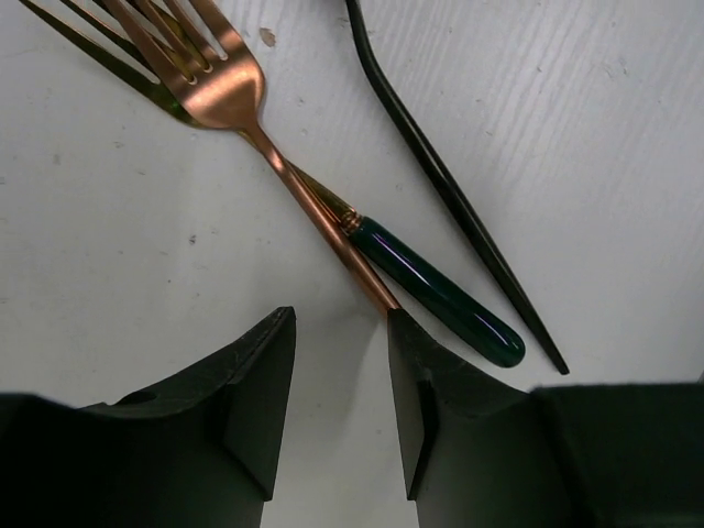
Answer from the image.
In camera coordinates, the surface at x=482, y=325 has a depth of 15.8 cm.
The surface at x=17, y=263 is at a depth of 14.8 cm.
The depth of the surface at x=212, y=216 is 14.7 cm.
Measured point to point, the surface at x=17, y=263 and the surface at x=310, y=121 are 11.3 cm apart.
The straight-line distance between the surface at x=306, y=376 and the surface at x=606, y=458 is 14.7 cm.
